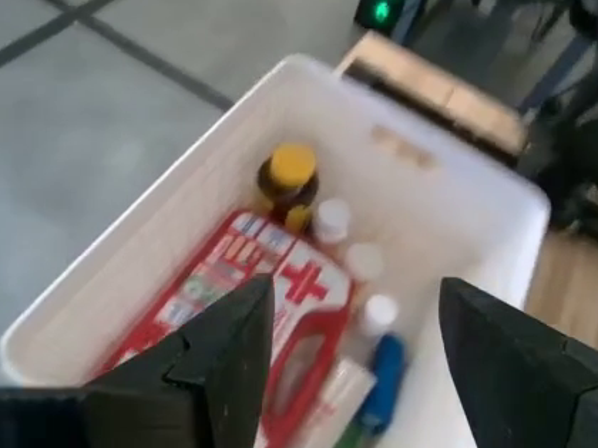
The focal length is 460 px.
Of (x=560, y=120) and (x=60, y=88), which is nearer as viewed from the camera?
(x=560, y=120)

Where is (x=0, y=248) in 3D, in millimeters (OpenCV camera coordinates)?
(-887, 72, 1409)

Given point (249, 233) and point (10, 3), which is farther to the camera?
point (10, 3)

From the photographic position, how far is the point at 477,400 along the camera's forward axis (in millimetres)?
86

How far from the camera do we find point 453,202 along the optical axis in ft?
1.560

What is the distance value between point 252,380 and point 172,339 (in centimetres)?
1.9

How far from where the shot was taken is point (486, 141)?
0.756m

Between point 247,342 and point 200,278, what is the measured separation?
0.384 meters

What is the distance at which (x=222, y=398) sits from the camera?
6.8 centimetres

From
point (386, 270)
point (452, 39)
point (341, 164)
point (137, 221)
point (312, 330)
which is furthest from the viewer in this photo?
point (452, 39)

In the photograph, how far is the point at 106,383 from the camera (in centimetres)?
6.2

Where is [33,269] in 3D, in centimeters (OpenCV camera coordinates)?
(-78.3, 13.4, 139.5)

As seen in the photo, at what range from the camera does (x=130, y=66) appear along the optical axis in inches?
72.39

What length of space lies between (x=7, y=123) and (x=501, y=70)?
198.3cm

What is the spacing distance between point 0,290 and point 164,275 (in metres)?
1.175

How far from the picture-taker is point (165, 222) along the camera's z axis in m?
0.391

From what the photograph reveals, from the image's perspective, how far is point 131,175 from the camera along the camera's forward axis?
160.2cm

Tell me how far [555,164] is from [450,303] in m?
0.677

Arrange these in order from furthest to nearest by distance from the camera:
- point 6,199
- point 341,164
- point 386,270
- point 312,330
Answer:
1. point 6,199
2. point 386,270
3. point 341,164
4. point 312,330

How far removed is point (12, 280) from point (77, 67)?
0.873 meters

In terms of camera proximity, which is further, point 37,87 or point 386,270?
point 37,87

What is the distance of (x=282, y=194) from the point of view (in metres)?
0.493

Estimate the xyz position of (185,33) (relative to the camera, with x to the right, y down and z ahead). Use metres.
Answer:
(-0.481, -0.816, 1.982)
